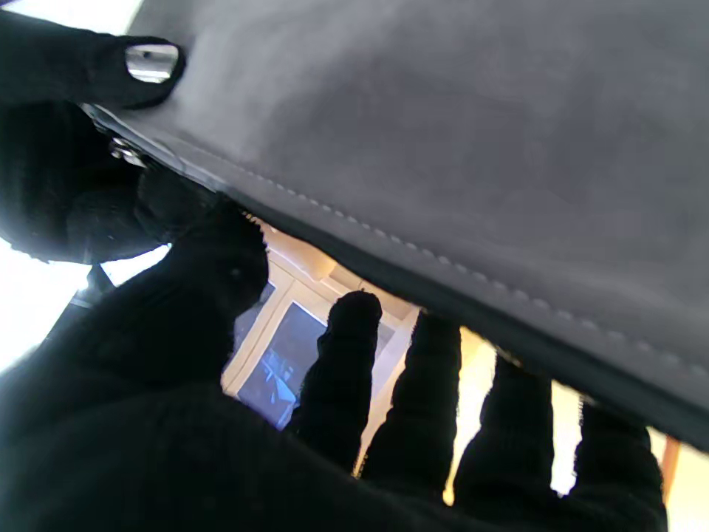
From the camera, how far is the spot at [164, 448]? I need it in cm. -> The estimated depth of the spot at [164, 448] from the camera is 4.9 centimetres.
What is the distance between the camera and the spot at [245, 374]? I need it in cm. -> The spot at [245, 374] has a depth from the camera of 79.0 centimetres.
Find the depth of the spot at [168, 433]. I need it in cm. -> Seen from the camera, the spot at [168, 433] lies at a depth of 5.0 centimetres.
camera-to-spot at [296, 275] minus camera-to-spot at [73, 488]? I need it in cm. -> The depth gap between the spot at [73, 488] and the farther spot at [296, 275] is 79.5 centimetres.
Between the spot at [70, 490] and the spot at [21, 346], what's closest to the camera? -> Between the spot at [70, 490] and the spot at [21, 346], the one that comes first in depth is the spot at [70, 490].
